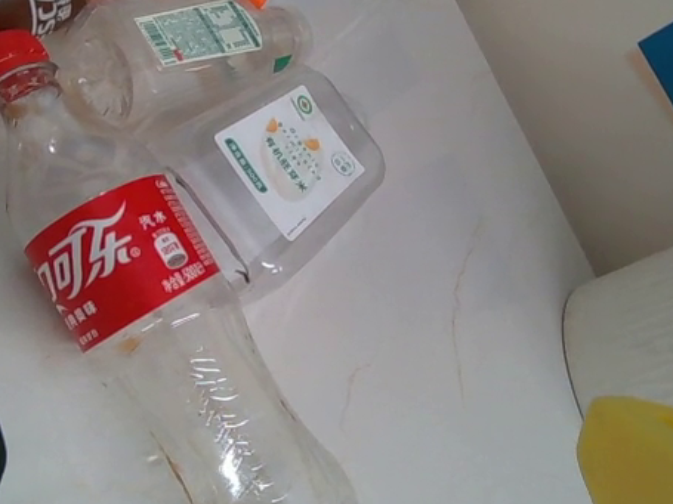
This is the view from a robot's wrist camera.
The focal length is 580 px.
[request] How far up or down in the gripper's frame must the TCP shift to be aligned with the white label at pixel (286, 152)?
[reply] 1.1 inches down.
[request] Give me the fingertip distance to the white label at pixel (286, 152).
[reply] 8.3 inches.
